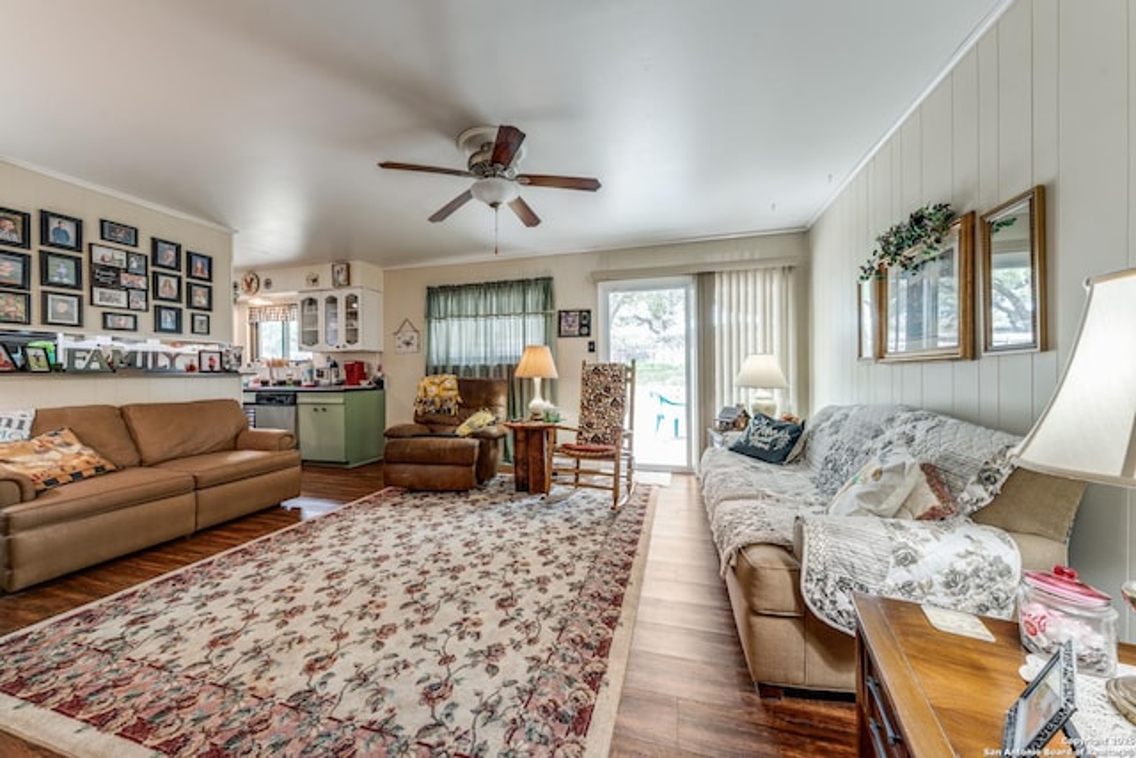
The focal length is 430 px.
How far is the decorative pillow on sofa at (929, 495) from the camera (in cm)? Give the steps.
Opposite edges: (896, 511), (956, 511)
Actual size ≈ 19.9 cm
Size in the image = 956 − 896 = 60 px
Distance = focal length × actual size ÷ size in the image = 430 × 19.9 ÷ 60 = 142.6 cm
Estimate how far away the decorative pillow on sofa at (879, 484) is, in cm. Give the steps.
Opposite edges: (843, 516), (907, 453)
Actual size ≈ 31.8 cm
Size in the image = √((907 − 843)² + (516 − 453)²) = 90 px
Distance = focal length × actual size ÷ size in the image = 430 × 31.8 ÷ 90 = 151.9 cm
